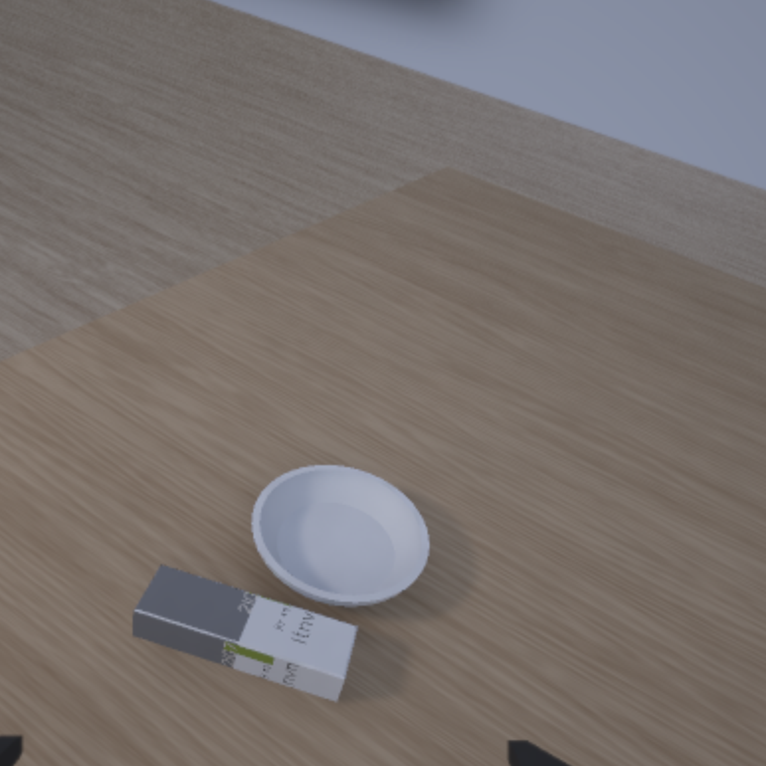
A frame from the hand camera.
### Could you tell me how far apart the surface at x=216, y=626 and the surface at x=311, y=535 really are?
7.1 cm.

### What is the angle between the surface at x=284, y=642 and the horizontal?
0°.

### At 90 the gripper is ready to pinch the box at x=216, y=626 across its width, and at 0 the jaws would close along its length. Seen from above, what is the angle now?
12°.

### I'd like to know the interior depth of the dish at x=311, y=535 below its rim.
1.3 cm.

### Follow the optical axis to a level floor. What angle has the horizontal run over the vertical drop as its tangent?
56°.

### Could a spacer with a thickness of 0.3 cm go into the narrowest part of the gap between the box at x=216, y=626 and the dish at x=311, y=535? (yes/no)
Yes.

